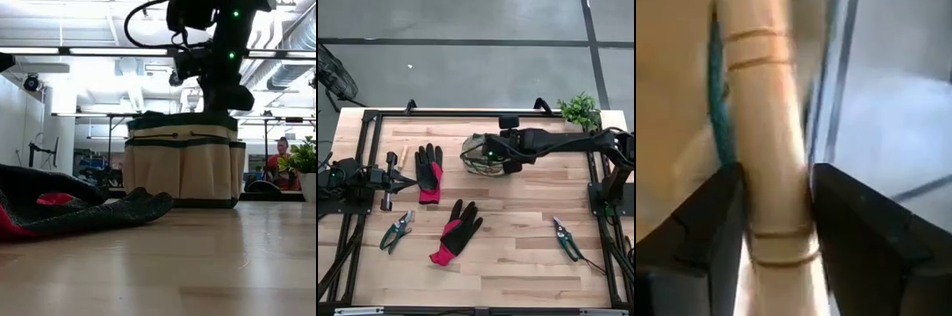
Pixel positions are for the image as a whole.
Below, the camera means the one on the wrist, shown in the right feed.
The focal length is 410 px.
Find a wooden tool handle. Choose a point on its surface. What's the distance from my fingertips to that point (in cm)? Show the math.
Where the fingertips would meet: pixel (783, 178), depth ≈ 10.9 cm
Wooden tool handle: pixel (764, 120), depth ≈ 9.7 cm
Forward = object depth - fingertip depth = 9.7 - 10.9 = -1.2 cm
Right of the fingertips ≈ -0.6 cm
Down from the fingertips ≈ -1.6 cm
Straight-line distance = sqrt(forward^2 + right^2 + down^2) = sqrt((-1.2)^2 + (-0.6)^2 + (-1.6)^2) = 2.1 cm
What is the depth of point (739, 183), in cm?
9.3
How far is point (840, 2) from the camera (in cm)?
190.0
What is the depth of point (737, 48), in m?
0.10
